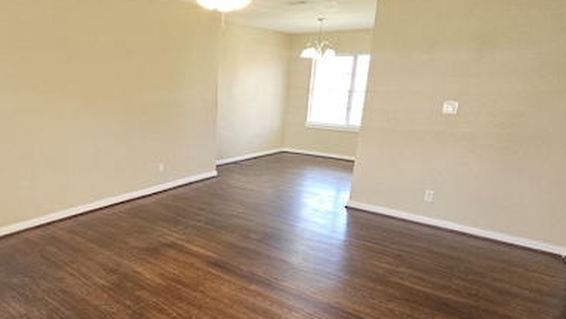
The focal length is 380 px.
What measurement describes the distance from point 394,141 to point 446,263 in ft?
5.03

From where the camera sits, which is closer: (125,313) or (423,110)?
(125,313)

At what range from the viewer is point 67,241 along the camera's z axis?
3.22 metres

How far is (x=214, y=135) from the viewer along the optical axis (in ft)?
19.4

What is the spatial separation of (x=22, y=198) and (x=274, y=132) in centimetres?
563

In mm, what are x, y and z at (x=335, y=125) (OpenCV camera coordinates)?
(980, -655, 8204)

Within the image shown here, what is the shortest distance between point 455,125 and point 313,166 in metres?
3.22

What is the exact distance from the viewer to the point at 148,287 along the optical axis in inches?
103

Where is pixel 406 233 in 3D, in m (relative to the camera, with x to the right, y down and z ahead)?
(1.24, 0.79, 4.25)

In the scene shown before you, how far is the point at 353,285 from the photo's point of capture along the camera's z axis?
2991 mm

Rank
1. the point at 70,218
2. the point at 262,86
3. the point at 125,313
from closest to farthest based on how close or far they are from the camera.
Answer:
the point at 125,313 → the point at 70,218 → the point at 262,86

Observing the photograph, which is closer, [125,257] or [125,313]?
[125,313]

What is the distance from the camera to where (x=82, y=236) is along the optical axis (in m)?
3.35

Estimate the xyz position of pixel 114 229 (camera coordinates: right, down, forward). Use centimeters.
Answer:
(-173, 71, 361)

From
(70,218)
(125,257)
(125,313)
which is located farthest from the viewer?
(70,218)

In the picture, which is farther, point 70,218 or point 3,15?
point 70,218

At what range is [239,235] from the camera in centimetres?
376

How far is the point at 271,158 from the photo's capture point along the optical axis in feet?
25.9

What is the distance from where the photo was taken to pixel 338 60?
8196 mm

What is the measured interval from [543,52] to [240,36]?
4.39 m

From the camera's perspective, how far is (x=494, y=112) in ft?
13.7

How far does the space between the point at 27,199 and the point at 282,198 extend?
309 cm

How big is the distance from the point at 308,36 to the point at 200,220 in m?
5.32
